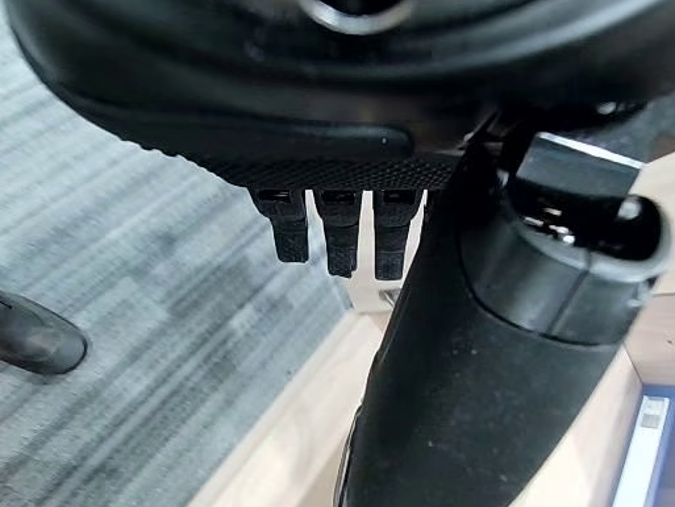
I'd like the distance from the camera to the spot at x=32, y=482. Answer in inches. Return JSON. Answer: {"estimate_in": 19.1}
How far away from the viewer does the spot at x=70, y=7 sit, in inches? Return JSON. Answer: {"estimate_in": 1.8}
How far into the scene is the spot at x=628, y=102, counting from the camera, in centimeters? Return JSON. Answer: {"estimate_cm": 4.8}
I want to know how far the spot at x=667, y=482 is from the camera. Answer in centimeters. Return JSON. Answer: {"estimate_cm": 32.9}
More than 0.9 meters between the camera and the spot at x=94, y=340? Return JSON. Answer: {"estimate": false}
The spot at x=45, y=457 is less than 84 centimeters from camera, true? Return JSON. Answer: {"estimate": true}
